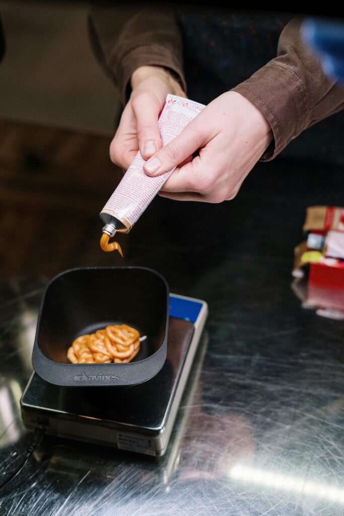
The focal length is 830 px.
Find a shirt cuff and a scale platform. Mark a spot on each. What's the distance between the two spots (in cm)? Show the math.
Shirt cuff: at (277, 103), depth ≈ 76.0 cm
Scale platform: at (123, 404), depth ≈ 83.5 cm
Gap across the image ≈ 32.2 cm
Depth gap = 83.5 − 76.0 = 7.5 cm
Distance = √(gap across the image² + depth gap²) = √(32.2² + 7.5²) = 33.1 cm
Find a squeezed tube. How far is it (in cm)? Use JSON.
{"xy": [138, 180], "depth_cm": 74.5}
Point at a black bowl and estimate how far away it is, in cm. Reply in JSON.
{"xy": [96, 312], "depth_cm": 91.8}
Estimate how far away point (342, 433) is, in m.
0.853
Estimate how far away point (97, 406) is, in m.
0.834
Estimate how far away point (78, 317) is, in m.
0.909
